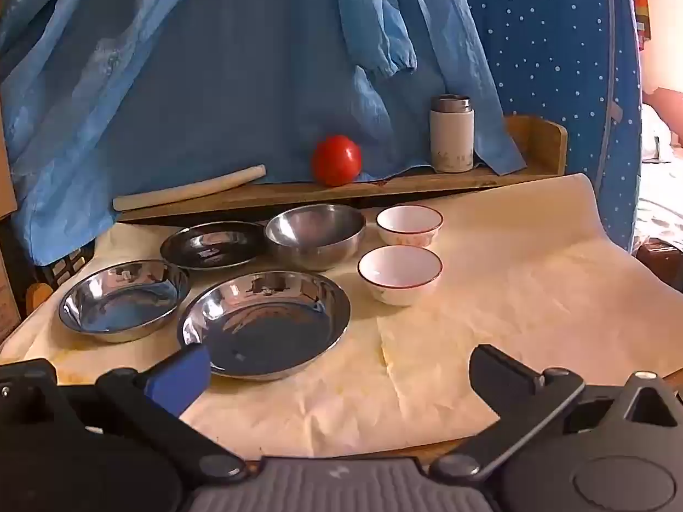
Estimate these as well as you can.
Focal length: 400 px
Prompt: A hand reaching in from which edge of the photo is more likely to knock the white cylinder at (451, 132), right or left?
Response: right

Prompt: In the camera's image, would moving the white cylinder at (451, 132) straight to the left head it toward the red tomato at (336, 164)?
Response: yes

